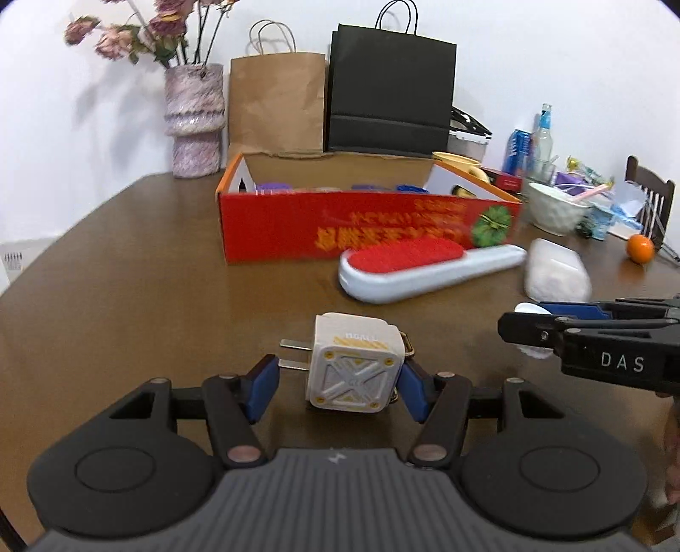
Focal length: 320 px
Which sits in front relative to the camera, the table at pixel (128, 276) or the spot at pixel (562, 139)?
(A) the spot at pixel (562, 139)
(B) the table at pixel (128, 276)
(B)

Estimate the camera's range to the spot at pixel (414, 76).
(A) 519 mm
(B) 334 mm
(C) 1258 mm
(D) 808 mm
(A)

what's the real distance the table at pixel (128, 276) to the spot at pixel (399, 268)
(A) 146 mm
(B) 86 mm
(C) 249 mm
(C)

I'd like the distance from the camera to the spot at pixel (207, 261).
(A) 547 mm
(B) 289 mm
(B)

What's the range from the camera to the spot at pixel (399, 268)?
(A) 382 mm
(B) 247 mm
(B)

